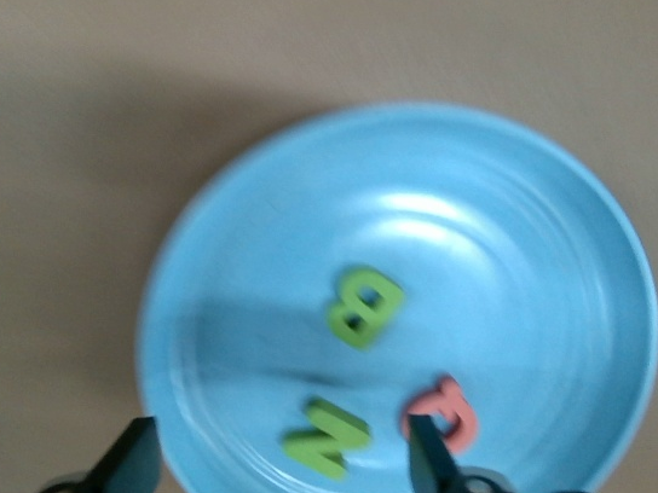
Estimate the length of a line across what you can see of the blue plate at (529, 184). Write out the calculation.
True size ≈ 19.6 cm
Edges: (141, 385), (646, 258)
Size in the image = √((646 - 141)² + (385 - 258)²) = 521 px
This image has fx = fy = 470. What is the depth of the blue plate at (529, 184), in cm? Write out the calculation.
Depth = focal length · true size / size in the image = 470 · 19.6 / 521 = 17.7 cm
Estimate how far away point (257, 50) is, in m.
0.17
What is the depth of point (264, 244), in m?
0.18
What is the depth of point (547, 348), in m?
0.20
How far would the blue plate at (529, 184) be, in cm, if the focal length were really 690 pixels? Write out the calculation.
Depth = focal length · true size / size in the image = 690 · 19.6 / 521 = 26.0 cm
